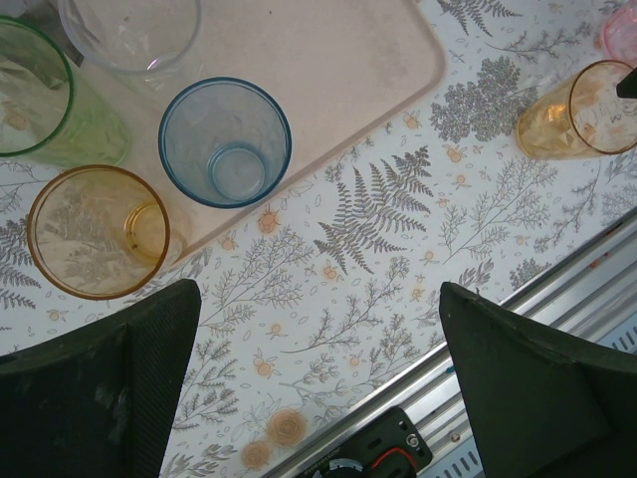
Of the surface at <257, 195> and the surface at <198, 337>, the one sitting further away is the surface at <198, 337>.
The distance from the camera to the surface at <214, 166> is 0.377 meters.
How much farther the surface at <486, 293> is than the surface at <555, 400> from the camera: 0.350 meters.
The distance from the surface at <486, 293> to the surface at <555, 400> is 0.378 meters.
